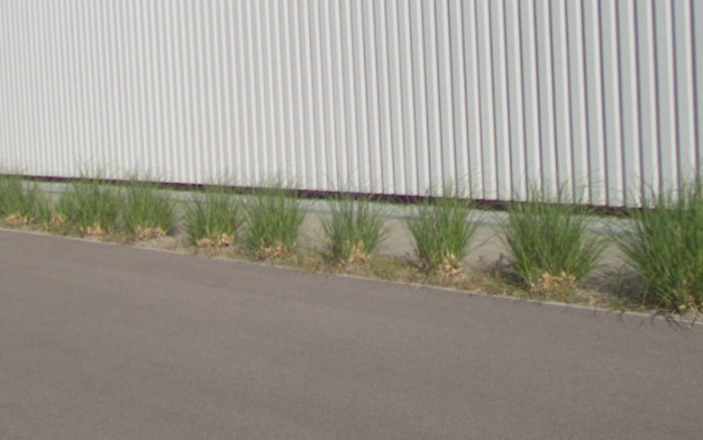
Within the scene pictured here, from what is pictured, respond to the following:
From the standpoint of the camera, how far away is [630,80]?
781cm

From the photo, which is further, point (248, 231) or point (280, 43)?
point (280, 43)

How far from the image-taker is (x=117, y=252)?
8096 millimetres

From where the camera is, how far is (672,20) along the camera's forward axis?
24.7 ft

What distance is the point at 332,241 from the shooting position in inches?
315

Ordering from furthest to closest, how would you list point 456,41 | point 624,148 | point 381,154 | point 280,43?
1. point 280,43
2. point 381,154
3. point 456,41
4. point 624,148

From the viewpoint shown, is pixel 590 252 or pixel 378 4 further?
pixel 378 4

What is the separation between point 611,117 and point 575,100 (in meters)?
0.37

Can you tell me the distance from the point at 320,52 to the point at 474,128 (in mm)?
2062

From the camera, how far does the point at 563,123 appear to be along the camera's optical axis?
8227 millimetres

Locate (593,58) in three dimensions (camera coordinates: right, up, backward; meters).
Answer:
(2.07, 1.37, -8.00)

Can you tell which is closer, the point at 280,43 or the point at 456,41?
the point at 456,41

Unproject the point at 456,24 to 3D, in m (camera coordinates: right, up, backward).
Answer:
(1.00, 1.84, -8.74)

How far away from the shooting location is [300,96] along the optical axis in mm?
10064

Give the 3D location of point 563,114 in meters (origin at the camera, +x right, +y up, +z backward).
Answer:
(1.86, 0.92, -8.22)

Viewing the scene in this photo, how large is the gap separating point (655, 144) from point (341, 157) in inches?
131

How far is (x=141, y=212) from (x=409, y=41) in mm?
3150

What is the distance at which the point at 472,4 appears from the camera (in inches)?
338

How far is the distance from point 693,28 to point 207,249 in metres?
4.31

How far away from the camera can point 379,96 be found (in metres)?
9.41

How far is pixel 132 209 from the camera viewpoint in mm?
8366

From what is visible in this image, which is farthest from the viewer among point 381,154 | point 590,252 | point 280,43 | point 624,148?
point 280,43

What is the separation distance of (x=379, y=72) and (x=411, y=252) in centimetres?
274
